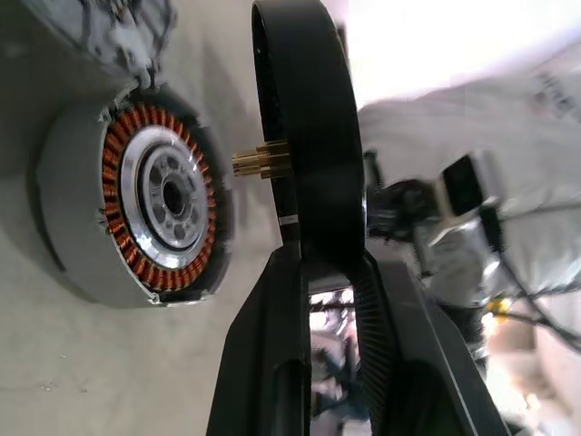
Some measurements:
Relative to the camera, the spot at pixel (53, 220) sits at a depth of 117 millimeters.
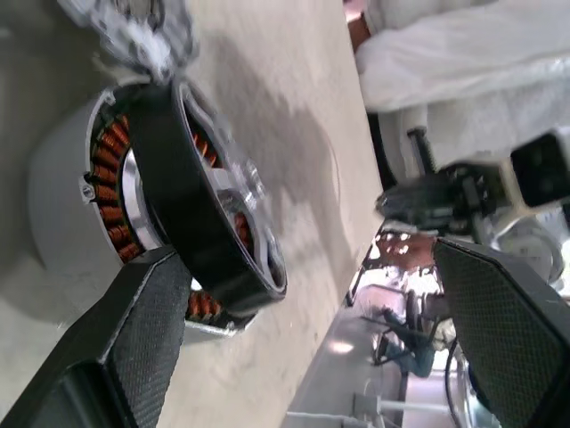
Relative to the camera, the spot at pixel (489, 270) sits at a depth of 76 millimeters.
